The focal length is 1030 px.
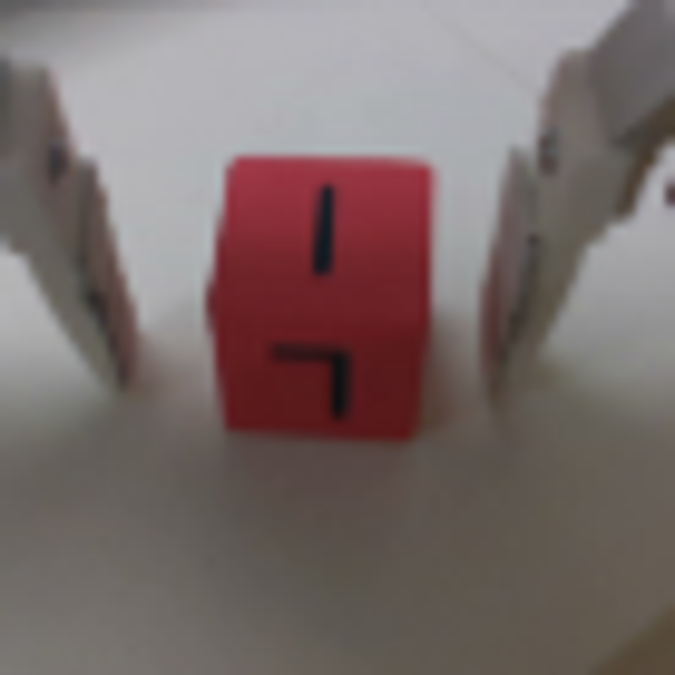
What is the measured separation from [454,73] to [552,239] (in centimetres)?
9.0

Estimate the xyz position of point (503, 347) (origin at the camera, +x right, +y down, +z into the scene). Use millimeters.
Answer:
(30, 2, 186)

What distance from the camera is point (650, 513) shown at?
0.553ft

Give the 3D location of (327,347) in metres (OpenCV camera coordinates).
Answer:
(-0.002, 0.002, 0.170)

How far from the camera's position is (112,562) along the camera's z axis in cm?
16.4

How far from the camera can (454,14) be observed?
24.8 cm

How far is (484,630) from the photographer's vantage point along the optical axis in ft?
0.518

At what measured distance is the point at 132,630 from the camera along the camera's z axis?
0.158 meters

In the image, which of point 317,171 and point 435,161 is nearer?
point 317,171

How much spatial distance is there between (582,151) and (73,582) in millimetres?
100

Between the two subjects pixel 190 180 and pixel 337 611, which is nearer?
pixel 337 611

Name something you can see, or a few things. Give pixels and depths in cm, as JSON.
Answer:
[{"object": "block", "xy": [337, 298], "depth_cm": 16.6}]

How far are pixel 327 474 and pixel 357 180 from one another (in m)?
0.051

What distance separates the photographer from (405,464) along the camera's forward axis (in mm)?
174

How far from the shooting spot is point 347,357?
0.567ft

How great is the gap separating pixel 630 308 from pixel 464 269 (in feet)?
0.104

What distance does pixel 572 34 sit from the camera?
0.800 ft
